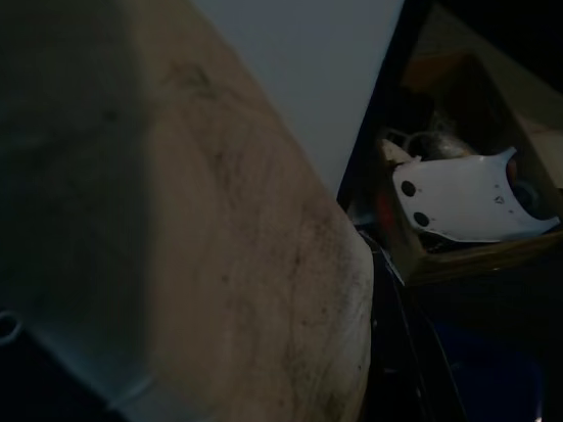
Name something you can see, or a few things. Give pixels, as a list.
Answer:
- white shell (471, 198)

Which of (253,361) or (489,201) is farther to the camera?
(489,201)

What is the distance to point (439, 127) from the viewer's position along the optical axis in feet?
2.83

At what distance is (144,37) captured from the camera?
68 mm

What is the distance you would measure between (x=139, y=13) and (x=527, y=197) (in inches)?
31.54

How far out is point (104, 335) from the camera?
6.3cm

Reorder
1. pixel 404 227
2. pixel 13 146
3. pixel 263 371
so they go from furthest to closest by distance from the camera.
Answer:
pixel 404 227, pixel 263 371, pixel 13 146

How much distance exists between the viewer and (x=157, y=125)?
69mm

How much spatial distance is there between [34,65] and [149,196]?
24 mm

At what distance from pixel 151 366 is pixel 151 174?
3.0 centimetres

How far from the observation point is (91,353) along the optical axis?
2.46 inches

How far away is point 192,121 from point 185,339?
0.125 feet

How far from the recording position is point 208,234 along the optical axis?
7.3cm

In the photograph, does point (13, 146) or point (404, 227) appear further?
point (404, 227)

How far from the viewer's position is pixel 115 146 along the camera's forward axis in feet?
0.21

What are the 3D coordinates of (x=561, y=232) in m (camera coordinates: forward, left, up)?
(0.650, -0.452, -0.035)

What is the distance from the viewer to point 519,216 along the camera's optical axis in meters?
0.71

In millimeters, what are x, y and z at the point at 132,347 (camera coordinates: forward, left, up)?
(64, 23, -21)
